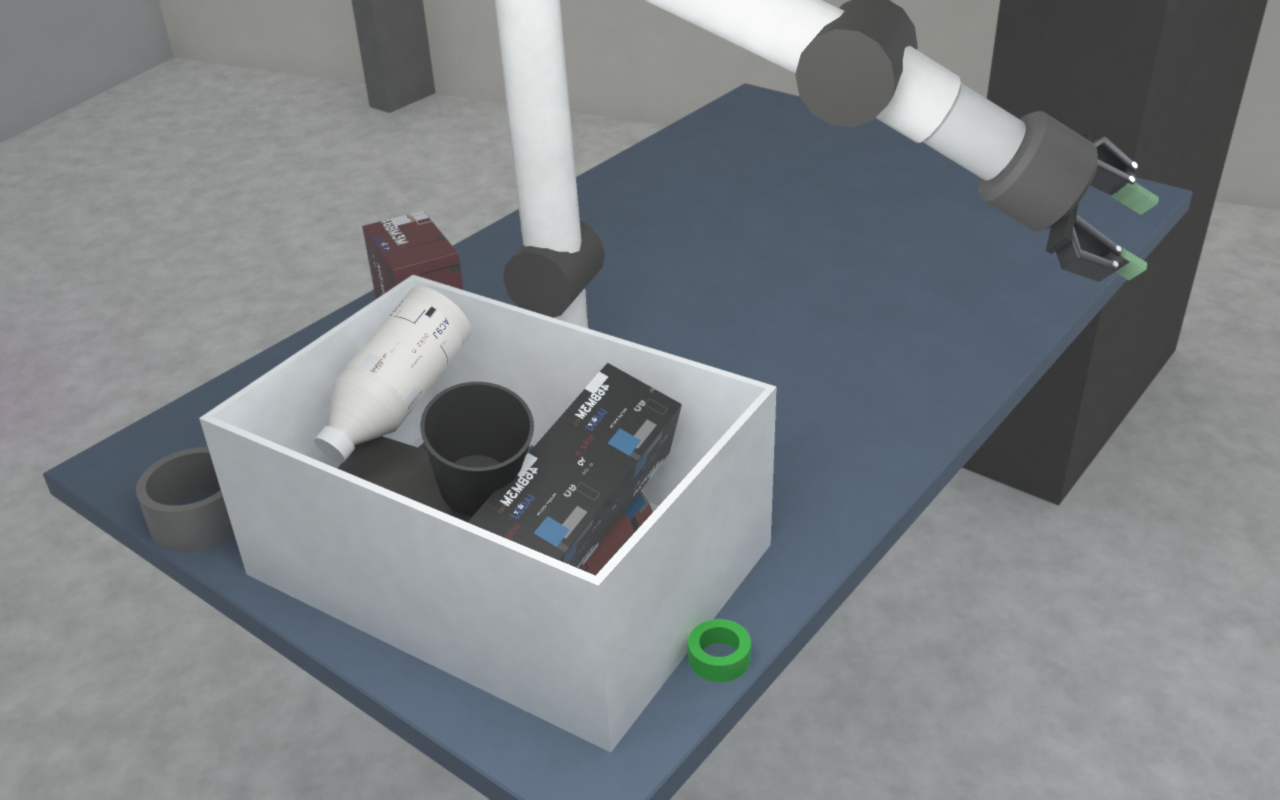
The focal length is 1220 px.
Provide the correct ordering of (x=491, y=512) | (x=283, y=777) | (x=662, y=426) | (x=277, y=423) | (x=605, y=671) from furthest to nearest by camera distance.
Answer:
(x=283, y=777)
(x=277, y=423)
(x=662, y=426)
(x=491, y=512)
(x=605, y=671)

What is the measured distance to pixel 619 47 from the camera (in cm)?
377.7

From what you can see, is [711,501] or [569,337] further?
[569,337]

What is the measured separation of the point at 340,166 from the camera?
3692 mm

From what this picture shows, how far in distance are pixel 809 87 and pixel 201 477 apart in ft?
2.210

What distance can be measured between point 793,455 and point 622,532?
23.9 cm

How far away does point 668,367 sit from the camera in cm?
102.2

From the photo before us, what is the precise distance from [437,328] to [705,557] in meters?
0.296

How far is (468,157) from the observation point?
3.714m

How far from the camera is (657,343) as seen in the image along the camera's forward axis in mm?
1349

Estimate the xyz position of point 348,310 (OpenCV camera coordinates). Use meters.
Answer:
(-0.342, -0.105, 1.429)

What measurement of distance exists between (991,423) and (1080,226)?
37.0 centimetres

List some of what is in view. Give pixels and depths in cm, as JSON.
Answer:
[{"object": "cup", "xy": [475, 441], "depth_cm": 96.9}]

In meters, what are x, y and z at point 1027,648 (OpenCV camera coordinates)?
(0.645, 0.414, 2.030)

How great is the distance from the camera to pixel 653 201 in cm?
163.4

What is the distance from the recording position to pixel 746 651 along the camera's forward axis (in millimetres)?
950

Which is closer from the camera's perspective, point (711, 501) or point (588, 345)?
point (711, 501)

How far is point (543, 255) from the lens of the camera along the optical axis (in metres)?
1.111
